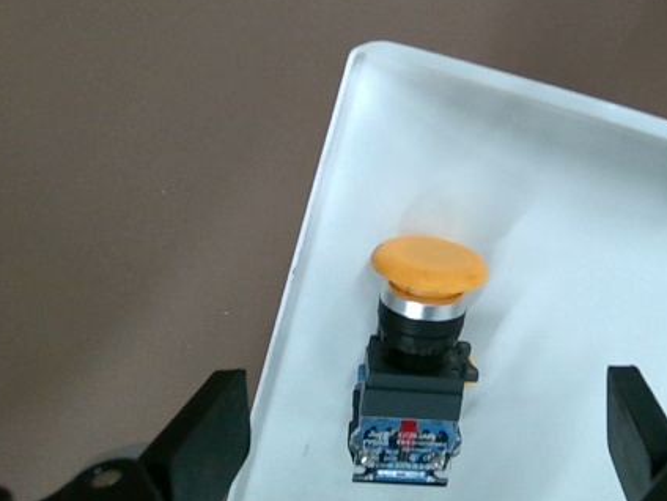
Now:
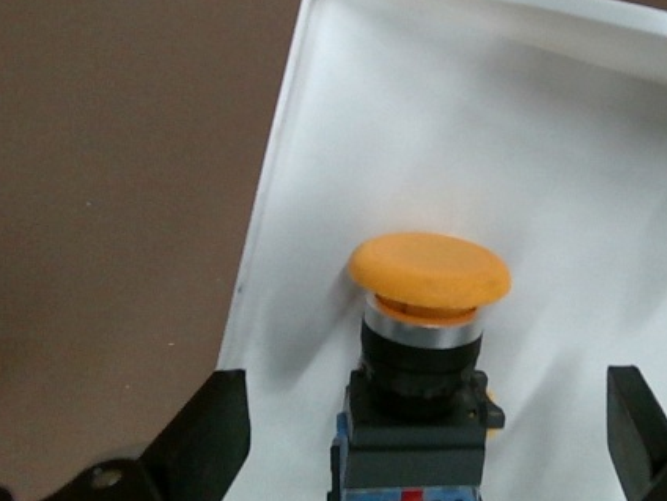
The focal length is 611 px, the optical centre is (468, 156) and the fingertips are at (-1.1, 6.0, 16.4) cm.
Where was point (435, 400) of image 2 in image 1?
[428, 357]
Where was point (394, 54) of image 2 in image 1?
[416, 106]
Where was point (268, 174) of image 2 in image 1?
[316, 189]
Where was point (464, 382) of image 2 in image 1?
[450, 347]
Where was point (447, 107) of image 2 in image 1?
[450, 146]
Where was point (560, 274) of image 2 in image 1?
[532, 273]
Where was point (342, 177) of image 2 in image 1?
[371, 193]
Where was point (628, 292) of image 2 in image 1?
[587, 289]
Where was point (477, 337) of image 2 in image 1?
[461, 315]
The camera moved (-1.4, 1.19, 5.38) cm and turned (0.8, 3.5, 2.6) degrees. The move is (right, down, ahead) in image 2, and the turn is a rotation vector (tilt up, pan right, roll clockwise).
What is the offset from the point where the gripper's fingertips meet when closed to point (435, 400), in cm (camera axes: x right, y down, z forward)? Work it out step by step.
In image 1: (428, 357)
Lens distortion: small
Corrected for the turn = (428, 357) rotated by (-0.8, -3.5, -2.6) degrees = (400, 370)
Shift in x = 400 − 435 = -35 px
Pixels from centre = 400 − 468 = -68 px
Depth = (focal length × move right − pixels from centre × move ahead) ÷ shift = (611 × (-1.4) − (-68) × 5.38) ÷ (-35) = (-855.4 − (-365.84)) ÷ (-35) = -489.56 ÷ (-35) = 14.0 cm
Right of the camera = (x − centre x) × depth ÷ focal length = (435 − 468) × 14.0 ÷ 611 = -0.8 cm
Down from the camera = (y − centre y) × depth ÷ focal length = (400 − 156) × 14.0 ÷ 611 = 5.6 cm
From the fingertips = (right, down, depth) − fingertips = (-0.8, 5.6, 14.0) − (-1.1, 6.0, 16.4) = (0.3, -0.4, -2.4) cm
Would closing now pinch that exact spot? yes
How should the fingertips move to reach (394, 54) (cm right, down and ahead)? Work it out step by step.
In image 1: (416, 106)
Lens distortion: small
Corrected for the turn = (416, 106) rotated by (-0.8, -3.5, -2.6) degrees = (376, 118)
Shift in y = 118 − 54 = 64 px
Pixels from centre = 118 − 156 = -38 px
Depth = (focal length × move down − pixels from centre × move ahead) ÷ shift = (611 × 1.19 − (-38) × 5.38) ÷ 64 = (727.09 − (-204.44)) ÷ 64 = 931.53 ÷ 64 = 14.6 cm
Right of the camera = (x − centre x) × depth ÷ focal length = (394 − 468) × 14.6 ÷ 611 = -1.8 cm
Down from the camera = (y − centre y) × depth ÷ focal length = (54 − 156) × 14.6 ÷ 611 = -2.4 cm
From the fingertips = (right, down, depth) − fingertips = (-1.8, -2.4, 14.6) − (-1.1, 6.0, 16.4) = (-0.7, -8.4, -1.8) cm
Would closing now pinch that exact spot? no
